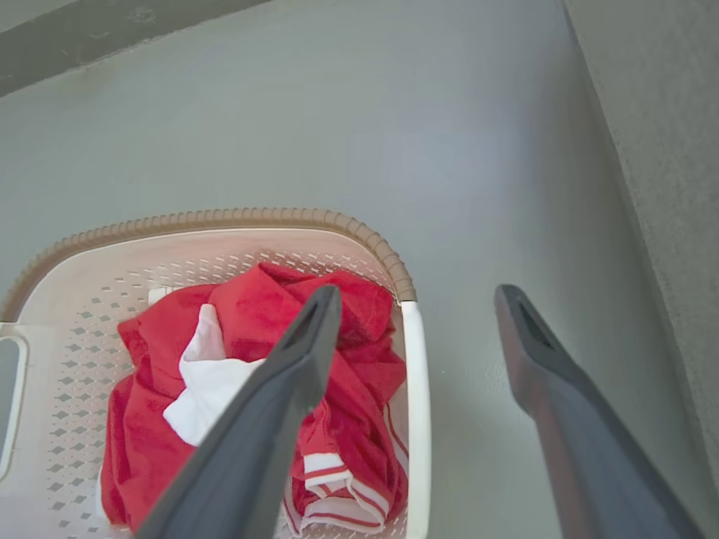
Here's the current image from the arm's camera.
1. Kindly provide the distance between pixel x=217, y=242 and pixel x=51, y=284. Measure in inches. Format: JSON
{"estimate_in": 4.9}
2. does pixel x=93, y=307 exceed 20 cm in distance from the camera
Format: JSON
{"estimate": true}
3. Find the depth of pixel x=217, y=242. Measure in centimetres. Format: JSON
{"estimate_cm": 25.4}
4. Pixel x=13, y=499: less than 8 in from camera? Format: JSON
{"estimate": false}
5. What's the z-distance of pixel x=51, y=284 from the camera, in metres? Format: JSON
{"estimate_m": 0.279}
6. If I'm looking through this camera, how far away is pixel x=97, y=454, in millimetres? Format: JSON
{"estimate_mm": 301}
